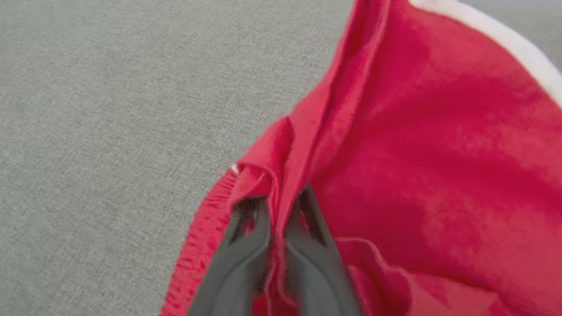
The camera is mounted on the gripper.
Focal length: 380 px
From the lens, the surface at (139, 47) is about 25.5 cm away.
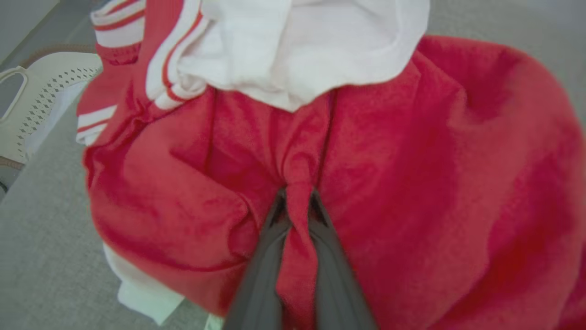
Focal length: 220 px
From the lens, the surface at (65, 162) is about 11.7 cm away.
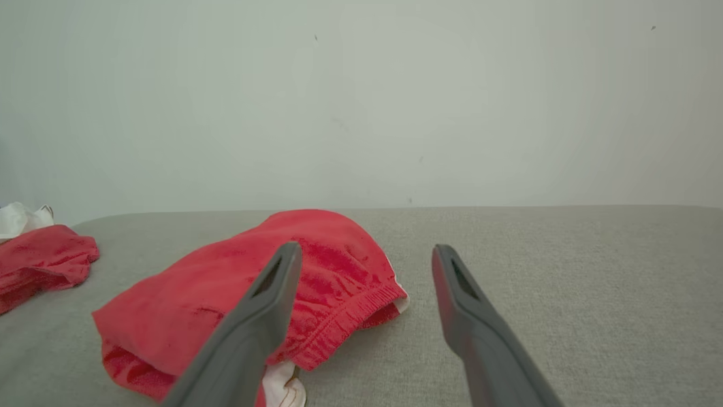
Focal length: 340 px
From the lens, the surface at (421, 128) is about 65.5 cm away.
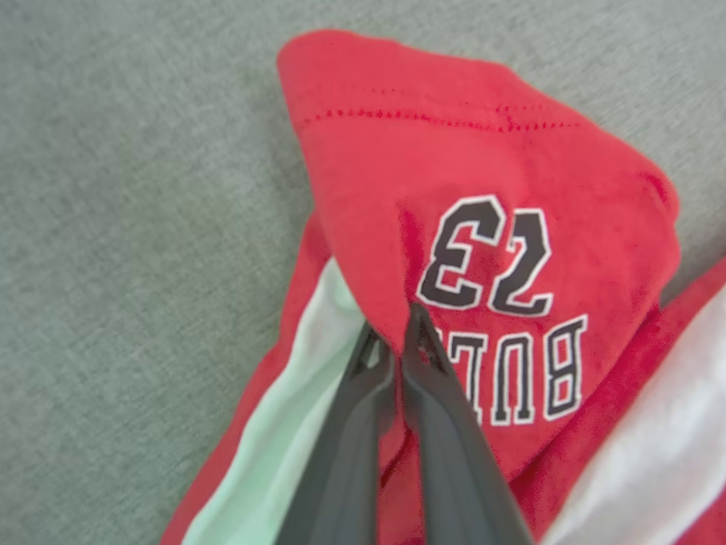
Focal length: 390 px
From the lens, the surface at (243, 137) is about 10.5 cm away.
